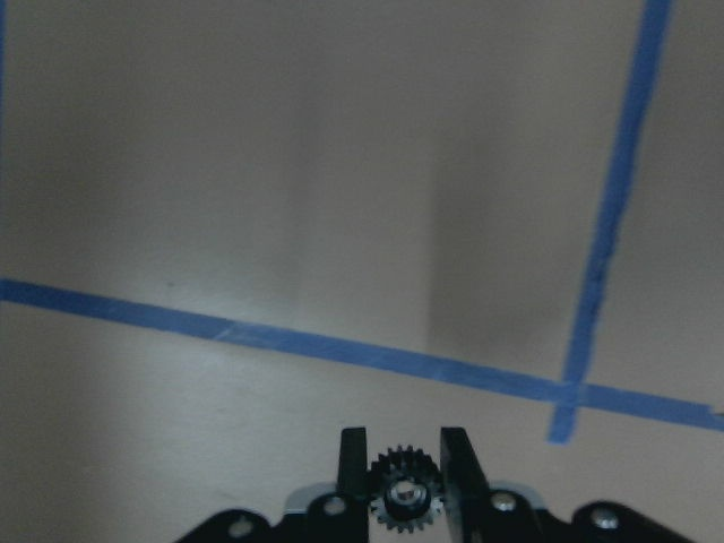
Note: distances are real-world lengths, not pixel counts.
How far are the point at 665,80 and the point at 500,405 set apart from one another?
0.447ft

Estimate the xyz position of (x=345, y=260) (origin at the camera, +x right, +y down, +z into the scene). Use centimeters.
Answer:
(-0.7, -0.4, 20.7)

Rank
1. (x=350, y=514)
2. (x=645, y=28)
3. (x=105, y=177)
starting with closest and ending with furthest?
(x=350, y=514)
(x=645, y=28)
(x=105, y=177)

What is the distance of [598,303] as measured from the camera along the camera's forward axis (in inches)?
8.01

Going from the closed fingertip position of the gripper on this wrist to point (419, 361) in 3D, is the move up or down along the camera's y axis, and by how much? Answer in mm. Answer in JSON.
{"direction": "up", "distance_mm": 21}

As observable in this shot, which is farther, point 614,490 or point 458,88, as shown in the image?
point 614,490

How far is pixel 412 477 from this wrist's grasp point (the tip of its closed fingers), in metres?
0.009

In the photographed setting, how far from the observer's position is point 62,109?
206 mm

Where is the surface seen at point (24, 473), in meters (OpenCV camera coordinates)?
(-0.151, 0.090, 0.232)

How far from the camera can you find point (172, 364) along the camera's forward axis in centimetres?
21.9

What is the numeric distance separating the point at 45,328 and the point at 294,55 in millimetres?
152

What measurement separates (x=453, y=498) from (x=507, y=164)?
121 mm

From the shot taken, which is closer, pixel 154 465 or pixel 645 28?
pixel 645 28

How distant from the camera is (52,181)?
0.211 metres

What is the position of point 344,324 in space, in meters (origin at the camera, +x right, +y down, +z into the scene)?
(-0.008, 0.021, 0.211)

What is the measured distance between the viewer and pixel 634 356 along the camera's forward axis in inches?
8.11

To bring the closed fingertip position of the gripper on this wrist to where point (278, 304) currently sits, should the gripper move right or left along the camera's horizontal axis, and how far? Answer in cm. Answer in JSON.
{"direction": "left", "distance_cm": 4.6}

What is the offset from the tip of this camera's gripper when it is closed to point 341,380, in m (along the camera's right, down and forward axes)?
(-0.021, -0.013, 0.055)

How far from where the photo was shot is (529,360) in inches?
8.21

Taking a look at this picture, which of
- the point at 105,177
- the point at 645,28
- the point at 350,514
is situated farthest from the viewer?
the point at 105,177

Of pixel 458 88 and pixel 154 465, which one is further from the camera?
pixel 154 465

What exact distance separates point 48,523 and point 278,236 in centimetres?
17.0

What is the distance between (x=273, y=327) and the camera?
0.214m

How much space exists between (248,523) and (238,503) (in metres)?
0.135

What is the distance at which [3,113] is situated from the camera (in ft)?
0.683

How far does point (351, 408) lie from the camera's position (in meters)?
0.217

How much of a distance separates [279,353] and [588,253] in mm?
128
